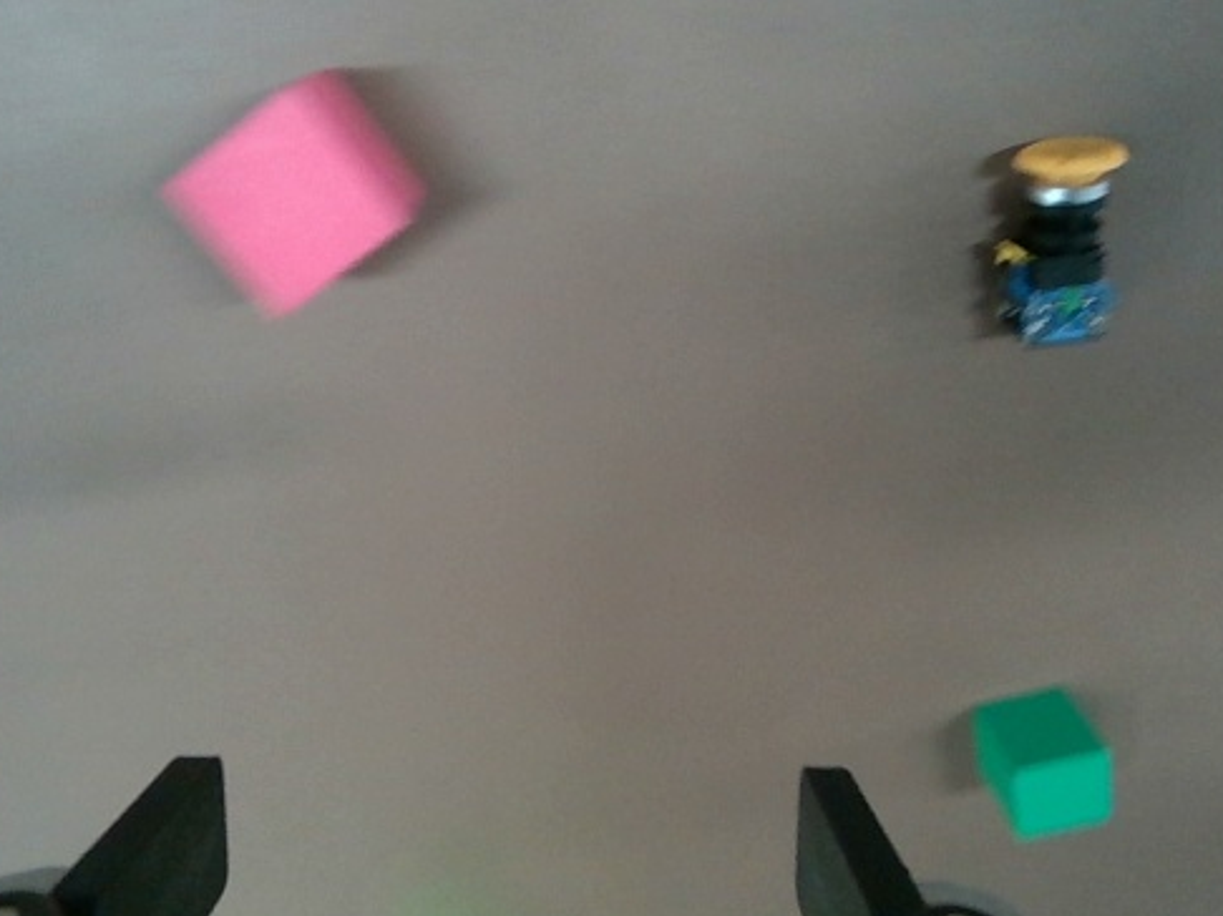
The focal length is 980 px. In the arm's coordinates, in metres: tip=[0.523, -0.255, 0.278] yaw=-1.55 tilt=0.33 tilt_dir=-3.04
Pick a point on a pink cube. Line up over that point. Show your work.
Pink cube: pixel (300, 189)
Where the gripper would land: (528, 333)
Gap right in the picture ≈ -0.075 m
Gap up in the picture ≈ 0.072 m
Picture right, in the arm's axes = (cos(yaw), sin(yaw)) = (cos(-1.55), sin(-1.55)) = (0.021, -1.000)
Picture up, in the arm's axes = (-sin(yaw), cos(yaw)) = (1.000, 0.021)
Move = gap right · picture right + gap up · picture up = -0.075 · (0.021, -1.000) + 0.072 · (1.000, 0.021) = (0.070, 0.077) m
Target = tip + move = (0.523, -0.255) + (0.070, 0.077) = (0.593, -0.178) m
Distance to move = √(0.070² + 0.077²) = 0.104 m
Already lined up (within 0.02 m)? 0.104 ≥ 0.02, so no
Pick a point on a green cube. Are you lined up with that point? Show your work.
Green cube: pixel (1045, 756)
Where the gripper would land: (528, 333)
Gap right in the picture ≈ 0.251 m
Gap up in the picture ≈ -0.220 m
Picture right, in the arm's axes = (cos(yaw), sin(yaw)) = (cos(-1.55), sin(-1.55)) = (0.021, -1.000)
Picture up, in the arm's axes = (-sin(yaw), cos(yaw)) = (1.000, 0.021)
Move = gap right · picture right + gap up · picture up = 0.251 · (0.021, -1.000) + (-0.220) · (1.000, 0.021) = (-0.215, -0.256) m
Target = tip + move = (0.523, -0.255) + (-0.215, -0.256) = (0.308, -0.511) m
Distance to move = √((-0.215)² + (-0.256)²) = 0.334 m
Lined up (within 0.02 m)? 0.334 ≥ 0.02, so no
